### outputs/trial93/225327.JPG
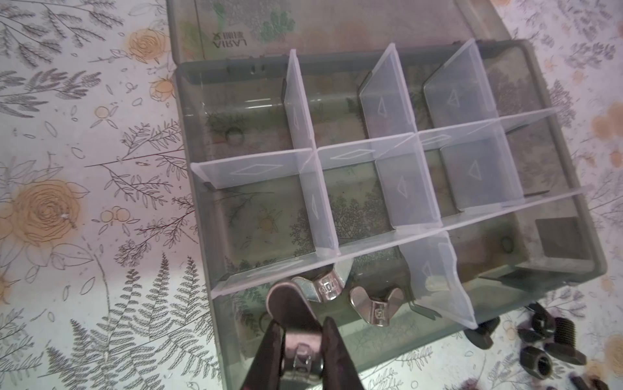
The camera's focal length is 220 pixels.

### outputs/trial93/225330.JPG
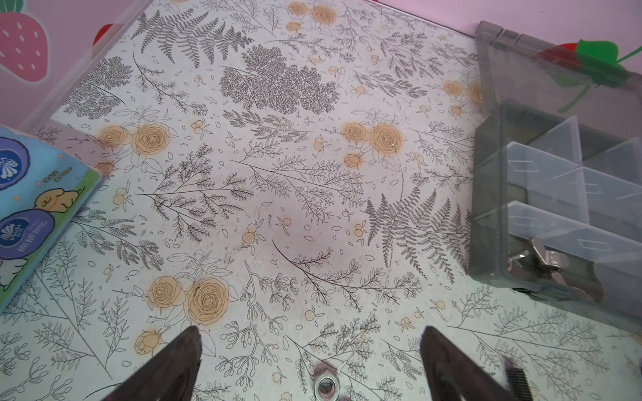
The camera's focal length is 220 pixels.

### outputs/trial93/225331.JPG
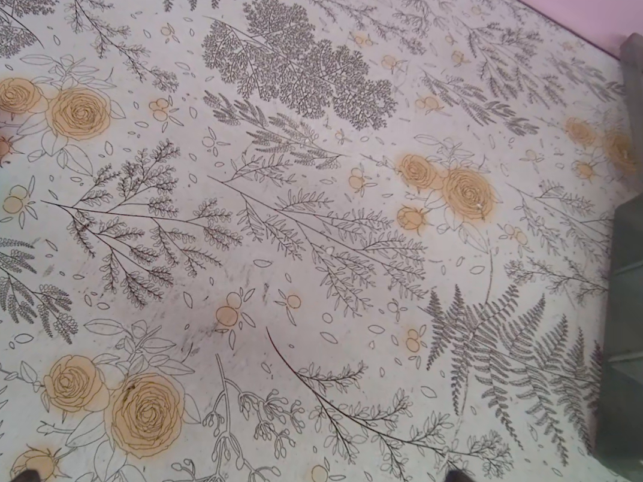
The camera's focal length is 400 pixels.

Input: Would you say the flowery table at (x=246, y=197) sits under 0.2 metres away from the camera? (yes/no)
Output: No
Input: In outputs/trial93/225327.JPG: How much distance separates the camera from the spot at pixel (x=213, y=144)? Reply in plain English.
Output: In camera coordinates, the spot at pixel (x=213, y=144) has a depth of 0.180 metres.
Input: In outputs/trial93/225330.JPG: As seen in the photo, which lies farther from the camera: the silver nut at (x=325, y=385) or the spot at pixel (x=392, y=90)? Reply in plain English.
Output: Looking at the silver nut at (x=325, y=385) and the spot at pixel (x=392, y=90), the one further back is the spot at pixel (x=392, y=90).
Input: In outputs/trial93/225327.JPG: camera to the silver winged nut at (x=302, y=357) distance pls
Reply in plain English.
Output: In camera coordinates, the silver winged nut at (x=302, y=357) has a depth of 0.073 metres.
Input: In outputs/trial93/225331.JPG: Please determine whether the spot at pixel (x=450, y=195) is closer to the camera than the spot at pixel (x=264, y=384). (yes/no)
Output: No
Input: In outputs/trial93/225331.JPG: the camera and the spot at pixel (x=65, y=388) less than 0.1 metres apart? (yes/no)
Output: No
